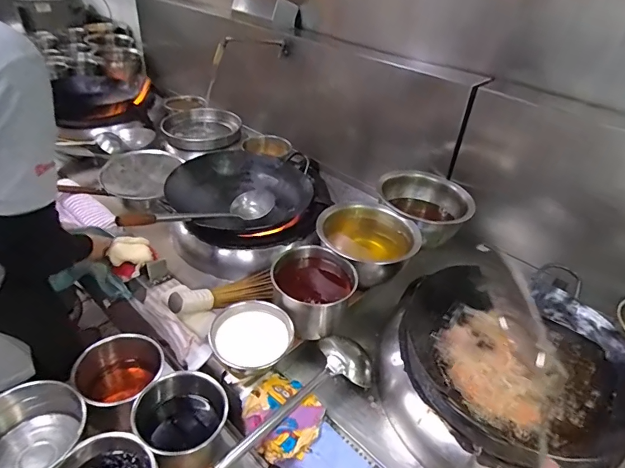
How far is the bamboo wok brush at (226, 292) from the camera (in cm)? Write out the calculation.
Edge pixels: (167, 305), (272, 283)
Actual size across the view ≈ 25.5 cm
Size in the image = √((272 - 167)² + (305 - 283)²) = 107 px
Focal length ≈ 410 px
Distance = focal length · actual size / size in the image = 410 · 25.5 / 107 = 97.7 cm
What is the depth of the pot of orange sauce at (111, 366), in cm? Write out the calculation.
Edge pixels: (71, 369), (163, 369)
Actual size across the view ≈ 17.9 cm
Size in the image = 163 - 71 = 92 px
Distance = focal length · actual size / size in the image = 410 · 17.9 / 92 = 79.8 cm
